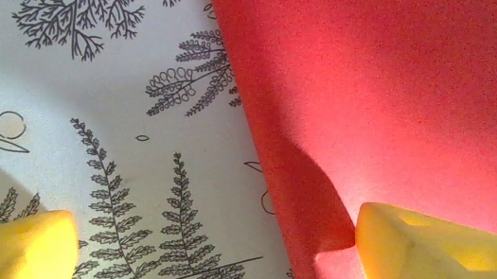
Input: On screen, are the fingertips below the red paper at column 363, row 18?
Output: yes
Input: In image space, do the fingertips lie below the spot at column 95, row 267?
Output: no
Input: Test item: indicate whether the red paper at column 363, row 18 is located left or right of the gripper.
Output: right
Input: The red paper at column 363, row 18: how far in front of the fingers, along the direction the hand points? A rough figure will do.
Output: 3 centimeters
